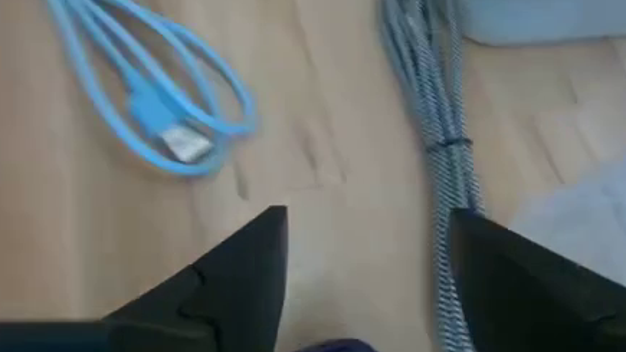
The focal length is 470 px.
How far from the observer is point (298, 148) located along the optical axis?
0.167m

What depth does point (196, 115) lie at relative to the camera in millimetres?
154

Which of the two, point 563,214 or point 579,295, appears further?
point 563,214

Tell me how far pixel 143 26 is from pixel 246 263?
0.123 m

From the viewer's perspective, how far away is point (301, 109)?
0.173m

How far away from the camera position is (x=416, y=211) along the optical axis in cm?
17.2

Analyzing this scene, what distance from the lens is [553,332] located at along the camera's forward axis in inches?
2.65

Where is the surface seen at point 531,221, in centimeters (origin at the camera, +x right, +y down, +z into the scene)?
(8.6, 1.8, 18.5)

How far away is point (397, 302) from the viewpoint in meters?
0.159

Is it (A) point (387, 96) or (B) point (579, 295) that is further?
(A) point (387, 96)

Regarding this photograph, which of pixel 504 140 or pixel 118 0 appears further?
pixel 504 140

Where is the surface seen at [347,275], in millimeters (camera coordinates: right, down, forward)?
(11, 32, 157)

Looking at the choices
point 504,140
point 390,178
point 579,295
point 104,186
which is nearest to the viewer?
point 579,295

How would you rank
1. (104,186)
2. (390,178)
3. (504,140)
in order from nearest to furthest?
(104,186), (390,178), (504,140)

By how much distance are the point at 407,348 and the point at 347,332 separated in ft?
0.069

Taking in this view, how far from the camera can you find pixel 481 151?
190 mm

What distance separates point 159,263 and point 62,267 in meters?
0.026

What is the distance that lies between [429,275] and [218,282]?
110mm

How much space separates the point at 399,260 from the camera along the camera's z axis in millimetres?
164

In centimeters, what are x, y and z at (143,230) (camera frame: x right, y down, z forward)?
(-5.1, 1.6, 14.4)

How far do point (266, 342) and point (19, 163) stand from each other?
0.101 m

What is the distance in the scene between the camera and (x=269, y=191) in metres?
0.159

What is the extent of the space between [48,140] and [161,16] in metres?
0.060
